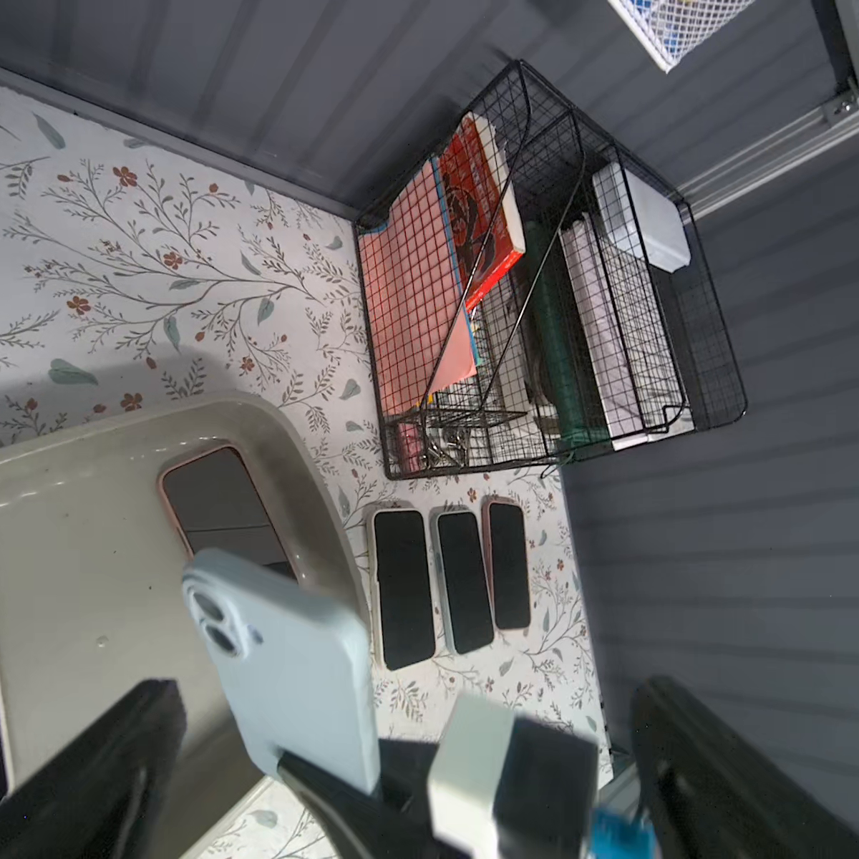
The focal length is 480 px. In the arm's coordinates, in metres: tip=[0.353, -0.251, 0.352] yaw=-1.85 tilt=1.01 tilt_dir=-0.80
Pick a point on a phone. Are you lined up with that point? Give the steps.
Phone: at (283, 636)
Going straight down, the gripper lands at: (105, 644)
Error right in the image ≈ 0.010 m
Error up in the image ≈ 0.010 m
Image right, in the arm's axes = (cos(yaw), sin(yaw)) = (cos(-1.85), sin(-1.85)) = (-0.276, -0.961)
Image up, in the arm's axes = (-sin(yaw), cos(yaw)) = (0.961, -0.276)
Move = error right × image right + error up × image up = 0.010 × (-0.276, -0.961) + 0.010 × (0.961, -0.276) = (0.007, -0.012) m
Target = tip + move = (0.353, -0.251) + (0.007, -0.012) = (0.360, -0.263) m
Length of the move = √(0.007² + (-0.012)²) = 0.014 m
Lined up (within 0.02 m)? 0.014 < 0.02, so yes
